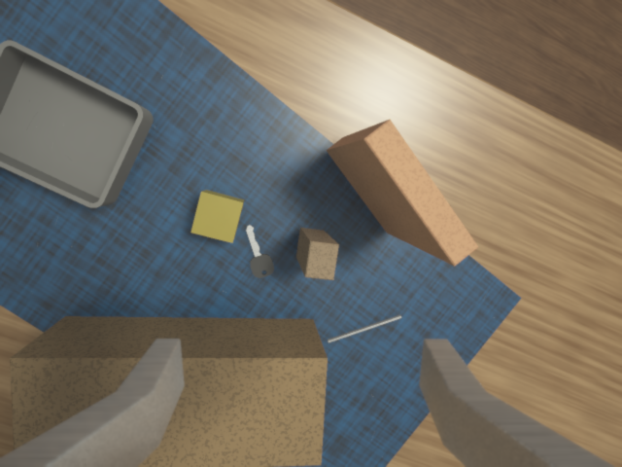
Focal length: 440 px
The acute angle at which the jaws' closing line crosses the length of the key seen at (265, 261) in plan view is 73°.
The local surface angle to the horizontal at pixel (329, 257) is 0°.
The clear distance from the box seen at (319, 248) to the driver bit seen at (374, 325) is 6.9 centimetres.
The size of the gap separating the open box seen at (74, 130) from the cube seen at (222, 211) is 5.8 centimetres.
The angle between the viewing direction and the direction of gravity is 11°.
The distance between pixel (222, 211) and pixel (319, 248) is 8.2 centimetres.
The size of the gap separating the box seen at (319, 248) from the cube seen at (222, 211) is 5.0 centimetres.
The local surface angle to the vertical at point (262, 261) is 89°.
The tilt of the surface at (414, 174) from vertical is 90°.
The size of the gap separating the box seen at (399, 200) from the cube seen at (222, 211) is 7.8 centimetres.
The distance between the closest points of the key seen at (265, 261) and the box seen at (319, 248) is 2.0 centimetres.
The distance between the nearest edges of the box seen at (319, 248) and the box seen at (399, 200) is 4.1 centimetres.
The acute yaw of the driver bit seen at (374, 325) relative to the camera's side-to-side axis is 17°.
